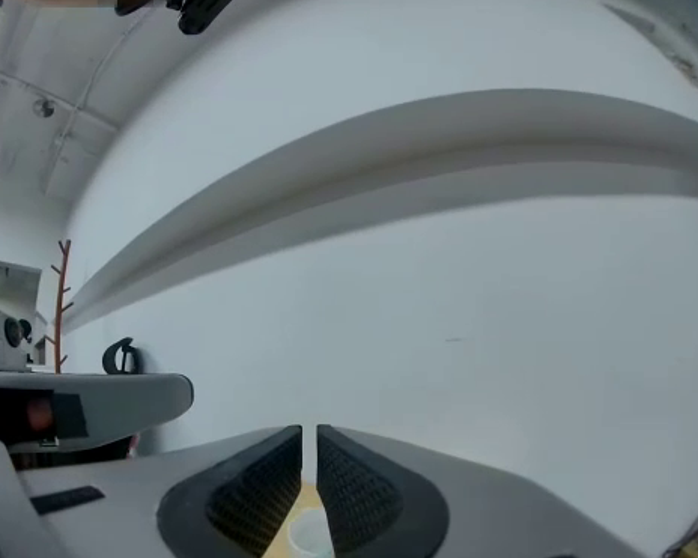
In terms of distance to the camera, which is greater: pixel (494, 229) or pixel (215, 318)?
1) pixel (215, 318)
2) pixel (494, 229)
1) pixel (215, 318)
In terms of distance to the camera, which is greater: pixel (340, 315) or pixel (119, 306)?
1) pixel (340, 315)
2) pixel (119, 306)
2) pixel (119, 306)
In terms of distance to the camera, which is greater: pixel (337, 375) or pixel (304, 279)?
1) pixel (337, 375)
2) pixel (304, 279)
2) pixel (304, 279)
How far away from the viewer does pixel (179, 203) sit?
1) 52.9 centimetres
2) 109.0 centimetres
1) 52.9 centimetres
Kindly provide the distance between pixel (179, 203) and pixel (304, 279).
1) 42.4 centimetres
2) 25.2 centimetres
1) 42.4 centimetres
